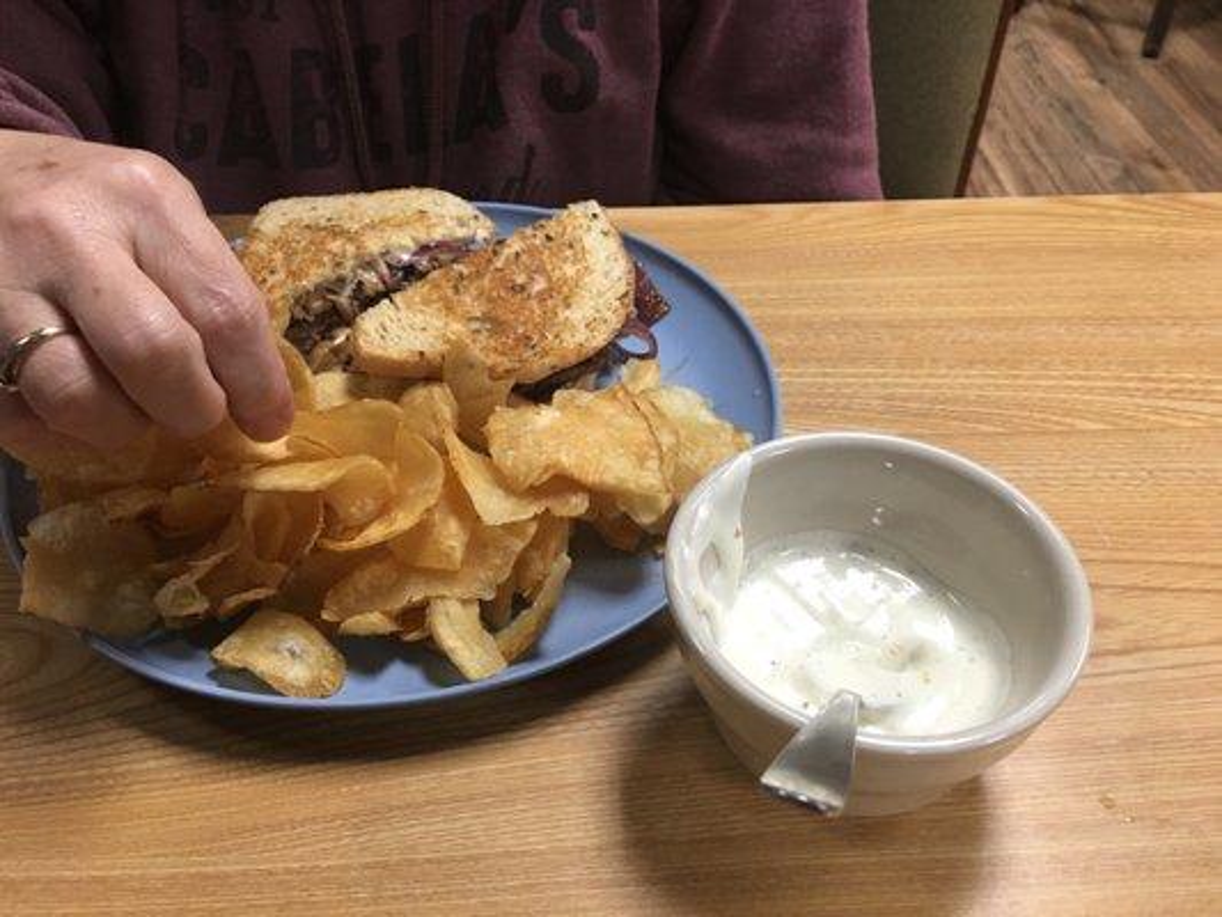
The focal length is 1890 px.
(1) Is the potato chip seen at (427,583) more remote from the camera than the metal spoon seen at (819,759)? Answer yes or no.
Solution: Yes.
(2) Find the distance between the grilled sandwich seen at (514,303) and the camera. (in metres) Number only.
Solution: 0.678
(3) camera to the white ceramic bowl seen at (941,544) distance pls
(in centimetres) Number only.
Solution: 52.9
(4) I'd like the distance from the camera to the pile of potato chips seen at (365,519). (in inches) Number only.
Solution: 21.6
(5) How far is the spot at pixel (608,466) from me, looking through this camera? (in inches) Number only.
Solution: 21.8
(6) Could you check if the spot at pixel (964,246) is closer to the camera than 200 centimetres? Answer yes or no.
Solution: Yes.
